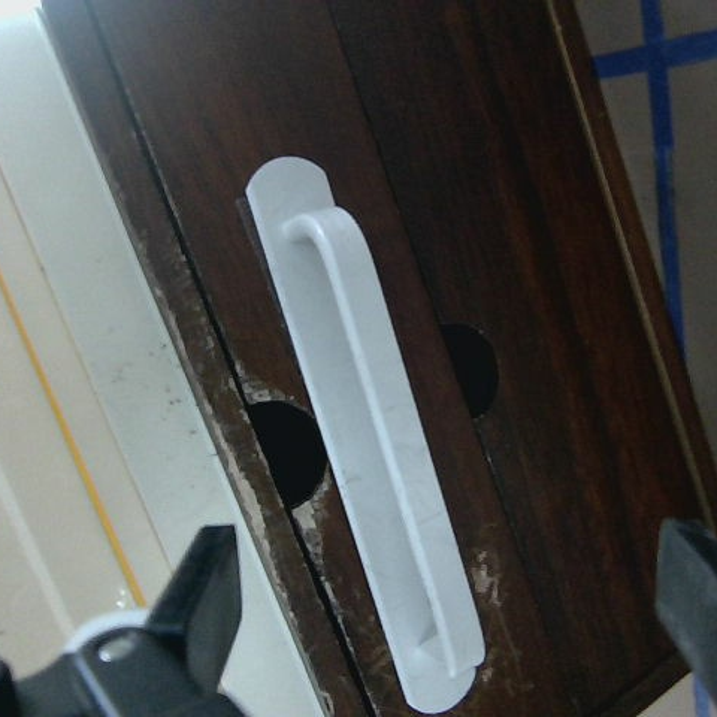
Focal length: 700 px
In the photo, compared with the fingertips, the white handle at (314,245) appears higher.
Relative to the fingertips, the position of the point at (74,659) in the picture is lower.
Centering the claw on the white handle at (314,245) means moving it 4 centimeters to the left and 6 centimeters up.
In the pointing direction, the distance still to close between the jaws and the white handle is 9 centimeters.
